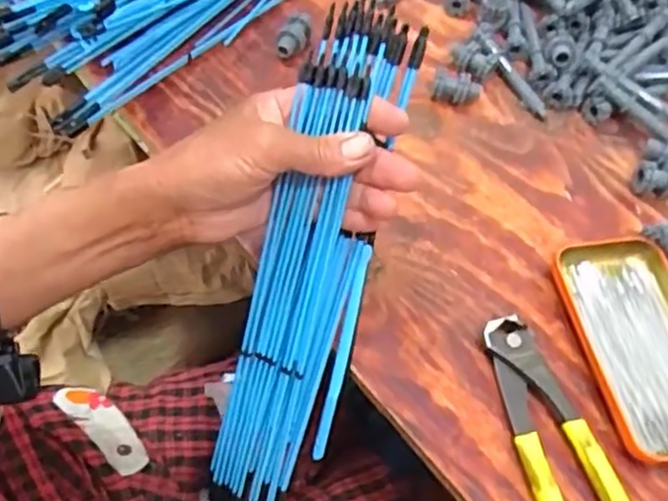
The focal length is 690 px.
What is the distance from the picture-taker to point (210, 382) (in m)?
0.66

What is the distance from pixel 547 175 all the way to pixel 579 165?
0.03 metres

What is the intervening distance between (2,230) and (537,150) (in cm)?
39.9

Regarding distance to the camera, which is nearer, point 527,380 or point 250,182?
point 250,182

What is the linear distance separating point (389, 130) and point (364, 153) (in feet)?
0.07

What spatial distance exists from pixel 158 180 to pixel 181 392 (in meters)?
0.33

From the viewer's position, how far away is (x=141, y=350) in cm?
105.9

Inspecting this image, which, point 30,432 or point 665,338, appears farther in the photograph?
point 30,432

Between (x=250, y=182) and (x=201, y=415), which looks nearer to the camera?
(x=250, y=182)

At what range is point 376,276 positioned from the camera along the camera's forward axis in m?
0.48

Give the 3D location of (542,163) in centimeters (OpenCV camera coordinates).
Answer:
(16.0, -6.7, 55.9)

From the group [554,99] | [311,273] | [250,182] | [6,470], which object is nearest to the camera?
[250,182]

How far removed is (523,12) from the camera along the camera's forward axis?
64.0cm

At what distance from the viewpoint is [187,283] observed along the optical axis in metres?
0.88

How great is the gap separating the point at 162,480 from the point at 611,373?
1.197 ft

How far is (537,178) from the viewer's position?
55.1 cm

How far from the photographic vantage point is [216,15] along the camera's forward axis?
58.9 centimetres

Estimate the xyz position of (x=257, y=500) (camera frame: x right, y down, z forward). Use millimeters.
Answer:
(-53, 171, 473)

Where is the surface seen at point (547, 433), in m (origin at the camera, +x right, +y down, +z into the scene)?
(0.129, 0.112, 0.442)

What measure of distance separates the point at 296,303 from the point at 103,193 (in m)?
0.14

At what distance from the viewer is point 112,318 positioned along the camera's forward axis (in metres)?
1.06

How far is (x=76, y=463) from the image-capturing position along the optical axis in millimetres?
555

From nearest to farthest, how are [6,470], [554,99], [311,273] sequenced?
[311,273] < [6,470] < [554,99]
